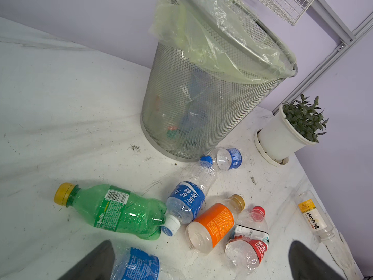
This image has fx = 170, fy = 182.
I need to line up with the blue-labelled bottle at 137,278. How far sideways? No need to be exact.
left 8 cm
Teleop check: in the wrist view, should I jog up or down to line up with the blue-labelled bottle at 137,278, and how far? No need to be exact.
down 15 cm
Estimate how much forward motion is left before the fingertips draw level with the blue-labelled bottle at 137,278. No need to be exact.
7 cm
